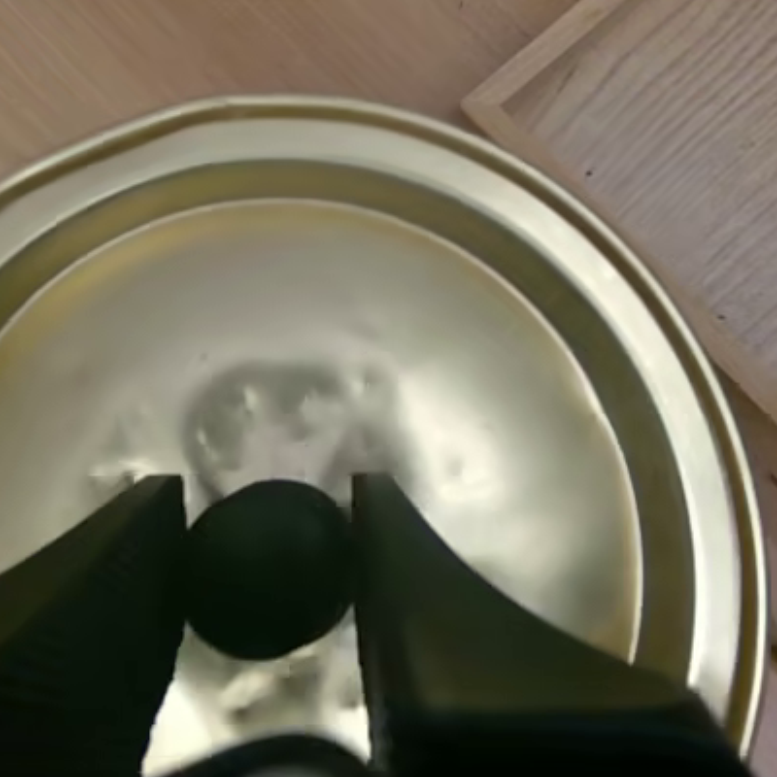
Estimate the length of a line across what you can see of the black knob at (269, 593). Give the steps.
Real size ≈ 2.7 cm
Opposite edges: (269, 480), (269, 661)
Size in pixels = 661 − 480 = 181 px
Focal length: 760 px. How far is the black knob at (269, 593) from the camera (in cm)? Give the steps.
Distance = focal length × real size / size in pixels = 760 × 2.7 / 181 = 11.3 cm
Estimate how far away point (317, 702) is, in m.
0.123
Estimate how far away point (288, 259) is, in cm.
14.5
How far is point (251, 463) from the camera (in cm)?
13.3
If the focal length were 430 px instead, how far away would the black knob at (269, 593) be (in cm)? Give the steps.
Distance = focal length × real size / size in pixels = 430 × 2.7 / 181 = 6.4 cm
